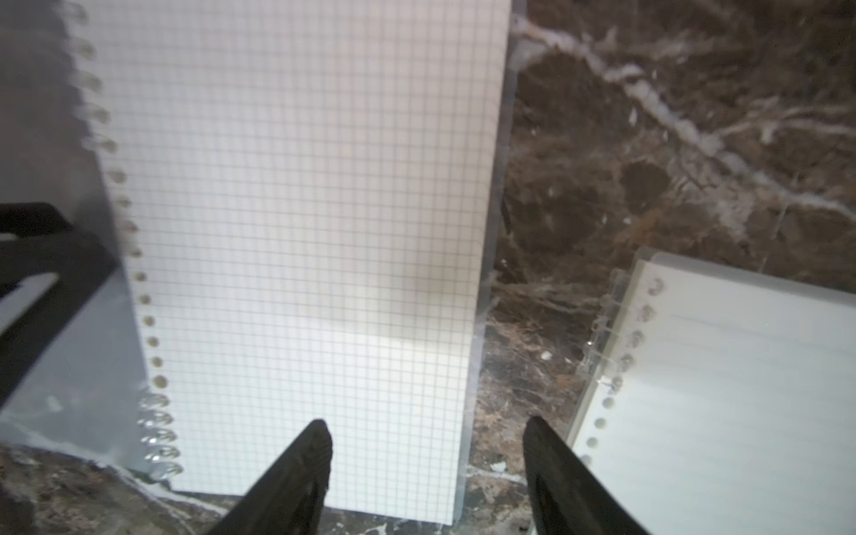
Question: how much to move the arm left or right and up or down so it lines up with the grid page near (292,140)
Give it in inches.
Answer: 2 left; 3 up

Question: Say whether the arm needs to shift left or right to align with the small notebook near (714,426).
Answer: right

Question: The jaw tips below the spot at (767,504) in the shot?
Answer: no

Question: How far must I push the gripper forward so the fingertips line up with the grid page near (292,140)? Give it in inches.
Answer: 2

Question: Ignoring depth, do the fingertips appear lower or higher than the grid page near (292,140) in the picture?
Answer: lower

